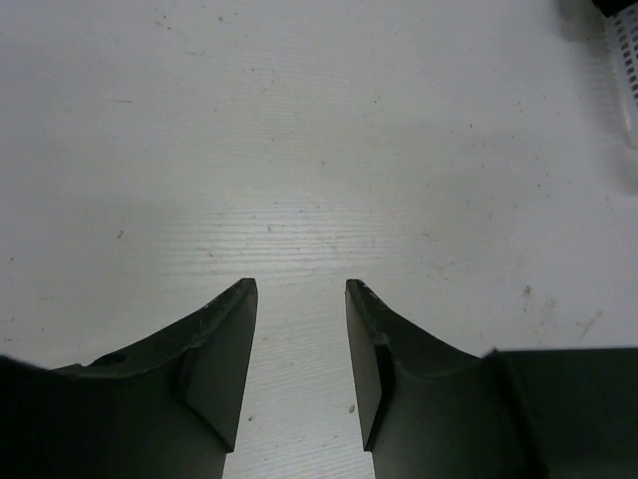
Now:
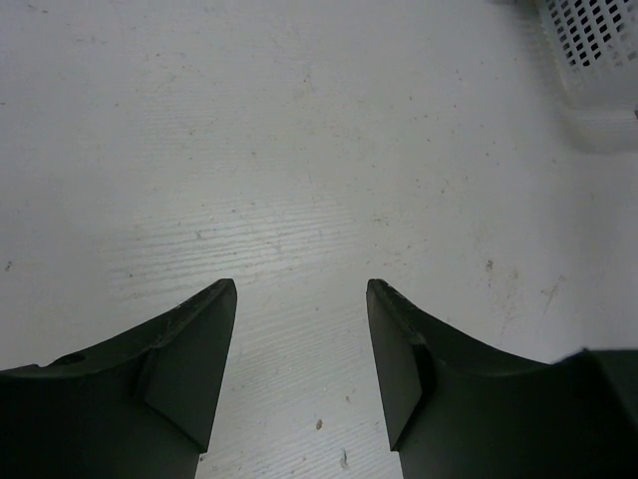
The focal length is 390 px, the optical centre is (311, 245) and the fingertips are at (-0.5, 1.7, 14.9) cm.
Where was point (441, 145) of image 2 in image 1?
[494, 172]
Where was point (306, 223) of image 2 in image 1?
[362, 229]
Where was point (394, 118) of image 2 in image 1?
[453, 142]
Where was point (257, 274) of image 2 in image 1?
[314, 269]
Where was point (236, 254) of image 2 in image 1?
[299, 249]
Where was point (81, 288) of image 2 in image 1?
[171, 261]
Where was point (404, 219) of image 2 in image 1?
[451, 237]
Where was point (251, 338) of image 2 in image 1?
[303, 324]
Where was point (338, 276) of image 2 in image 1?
[384, 281]
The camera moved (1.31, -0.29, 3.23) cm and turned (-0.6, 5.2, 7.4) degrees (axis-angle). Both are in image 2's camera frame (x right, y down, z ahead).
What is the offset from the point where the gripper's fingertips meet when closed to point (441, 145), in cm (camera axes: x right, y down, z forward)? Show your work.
In image 1: (494, 172)
Lens distortion: small
With the camera's turn undone = (494, 172) rotated by (0.6, -5.2, -7.4) degrees = (442, 150)
Parallax in y = 150 - 145 = 5 px, too small to triangulate
Depth by eye: about 34.2 cm
Right of the camera = (x - centre x) * depth / focal length = (441 - 311) * 34.2 / 390 = 11.4 cm
Down from the camera = (y - centre y) * depth / focal length = (145 - 245) * 34.2 / 390 = -8.8 cm
From the fingertips = (right, down, depth) - fingertips = (11.4, -8.8, 34.2) - (-0.5, 1.7, 14.9) = (11.9, -10.5, 19.3) cm
Is that point where the fingertips would close? no
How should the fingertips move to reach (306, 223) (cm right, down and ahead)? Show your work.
In image 1: (362, 229)
Lens distortion: small
With the camera's turn undone = (362, 229) rotated by (0.6, -5.2, -7.4) degrees = (324, 221)
Parallax in x = 324 - 306 = 18 px
Pixels from centre = 324 - 311 = 13 px
Depth = (focal length * move right - pixels from centre * move ahead) / parallax = (390 * 1.31 - 13 * 3.23) / 18 = (510.9 - 41.99) / 18 = 468.91 / 18 = 26.1 cm
Right of the camera = (x - centre x) * depth / focal length = (306 - 311) * 26.1 / 390 = -0.3 cm
Down from the camera = (y - centre y) * depth / focal length = (223 - 245) * 26.1 / 390 = -1.5 cm
From the fingertips = (right, down, depth) - fingertips = (-0.3, -1.5, 26.1) - (-0.5, 1.7, 14.9) = (0.2, -3.2, 11.2) cm
Is that point where the fingertips would close? no
